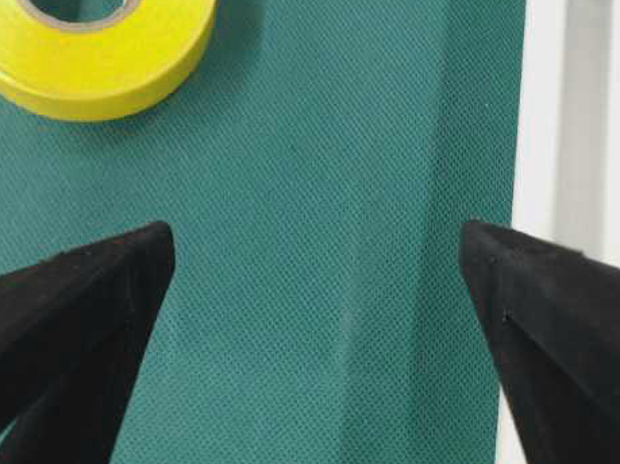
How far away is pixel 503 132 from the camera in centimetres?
25.7

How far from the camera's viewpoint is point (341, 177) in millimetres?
248

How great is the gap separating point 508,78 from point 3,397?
0.202 m

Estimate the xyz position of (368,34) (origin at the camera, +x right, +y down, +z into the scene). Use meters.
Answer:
(0.017, -0.058, 0.259)

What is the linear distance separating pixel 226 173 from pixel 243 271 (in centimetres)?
2.8

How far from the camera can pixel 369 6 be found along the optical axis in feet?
0.854

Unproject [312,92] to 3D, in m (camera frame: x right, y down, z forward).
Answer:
(0.001, -0.040, 0.253)

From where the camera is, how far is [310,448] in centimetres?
23.2

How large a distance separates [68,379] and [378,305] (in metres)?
0.126

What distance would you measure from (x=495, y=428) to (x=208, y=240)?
93 millimetres

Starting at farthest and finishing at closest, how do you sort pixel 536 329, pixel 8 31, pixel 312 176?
pixel 312 176 → pixel 8 31 → pixel 536 329

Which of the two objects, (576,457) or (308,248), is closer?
(576,457)

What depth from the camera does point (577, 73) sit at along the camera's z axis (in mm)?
262

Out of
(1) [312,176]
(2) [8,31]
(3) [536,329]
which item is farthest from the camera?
(1) [312,176]

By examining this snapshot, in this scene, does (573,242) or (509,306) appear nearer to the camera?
(509,306)

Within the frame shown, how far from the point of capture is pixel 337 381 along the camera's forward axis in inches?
9.32

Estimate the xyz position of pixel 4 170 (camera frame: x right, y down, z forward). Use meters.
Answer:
(-0.082, -0.017, 0.237)

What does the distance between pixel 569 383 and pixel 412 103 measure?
143mm

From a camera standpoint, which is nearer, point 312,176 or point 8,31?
point 8,31

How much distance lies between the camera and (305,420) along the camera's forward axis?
0.234 metres

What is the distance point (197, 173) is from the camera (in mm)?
244

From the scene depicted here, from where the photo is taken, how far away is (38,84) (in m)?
0.224

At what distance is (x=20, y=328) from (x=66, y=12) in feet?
0.560
